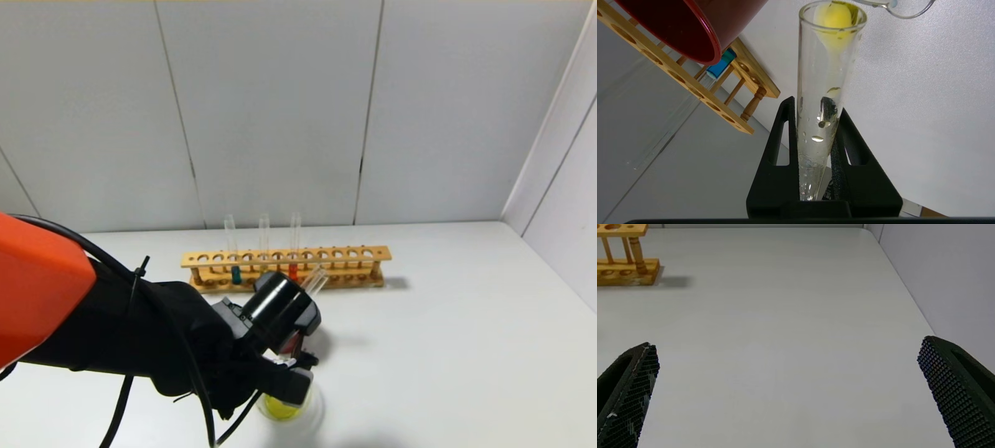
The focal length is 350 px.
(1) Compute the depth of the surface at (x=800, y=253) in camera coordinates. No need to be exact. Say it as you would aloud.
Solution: Seventy-one centimetres
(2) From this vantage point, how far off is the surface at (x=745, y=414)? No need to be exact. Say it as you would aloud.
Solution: Thirty-six centimetres
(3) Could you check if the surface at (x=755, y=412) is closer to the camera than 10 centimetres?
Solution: No
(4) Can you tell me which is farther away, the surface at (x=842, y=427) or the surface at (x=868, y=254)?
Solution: The surface at (x=868, y=254)
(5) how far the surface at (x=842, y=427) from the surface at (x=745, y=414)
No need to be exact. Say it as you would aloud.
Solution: Ten centimetres
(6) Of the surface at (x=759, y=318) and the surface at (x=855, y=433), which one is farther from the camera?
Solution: The surface at (x=759, y=318)
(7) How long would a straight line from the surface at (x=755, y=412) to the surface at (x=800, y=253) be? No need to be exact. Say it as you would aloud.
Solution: Forty-two centimetres
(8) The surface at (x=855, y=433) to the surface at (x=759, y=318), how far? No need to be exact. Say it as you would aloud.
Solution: Twenty-three centimetres
